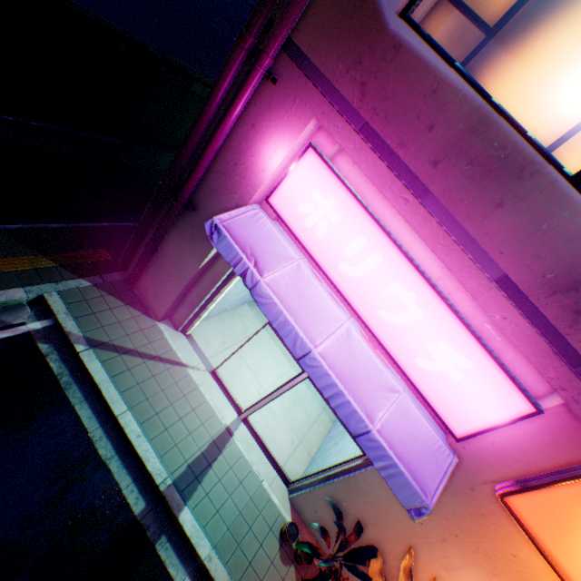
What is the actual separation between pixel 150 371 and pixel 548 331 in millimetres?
6495

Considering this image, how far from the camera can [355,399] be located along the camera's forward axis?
4.12 meters

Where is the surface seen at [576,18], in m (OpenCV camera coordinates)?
(3.03, -2.89, 3.09)

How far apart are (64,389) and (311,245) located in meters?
4.91

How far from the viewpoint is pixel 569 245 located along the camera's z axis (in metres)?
3.02

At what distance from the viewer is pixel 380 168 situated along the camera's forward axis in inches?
148

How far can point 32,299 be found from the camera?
5.45m

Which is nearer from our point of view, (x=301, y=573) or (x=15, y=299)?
(x=15, y=299)

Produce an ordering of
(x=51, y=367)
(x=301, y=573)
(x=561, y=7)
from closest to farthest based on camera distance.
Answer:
(x=561, y=7) < (x=51, y=367) < (x=301, y=573)

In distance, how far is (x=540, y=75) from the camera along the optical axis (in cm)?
330

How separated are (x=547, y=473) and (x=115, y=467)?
20.8 feet

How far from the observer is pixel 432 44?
332cm

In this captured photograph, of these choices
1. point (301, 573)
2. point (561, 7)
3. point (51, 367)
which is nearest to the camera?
point (561, 7)

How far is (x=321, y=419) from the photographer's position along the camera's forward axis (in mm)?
8336

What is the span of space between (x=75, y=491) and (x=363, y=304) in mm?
5172

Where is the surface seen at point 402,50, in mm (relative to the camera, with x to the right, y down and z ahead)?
(1300, -2785, 3369)

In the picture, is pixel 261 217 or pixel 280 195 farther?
pixel 261 217

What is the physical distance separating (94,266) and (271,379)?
16.8 ft

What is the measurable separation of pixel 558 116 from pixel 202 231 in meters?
5.26

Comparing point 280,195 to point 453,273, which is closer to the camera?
point 453,273

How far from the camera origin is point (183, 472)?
5.28 meters

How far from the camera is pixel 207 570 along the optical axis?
470 cm

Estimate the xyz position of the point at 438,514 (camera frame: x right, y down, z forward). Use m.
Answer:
(2.37, 3.60, 4.67)
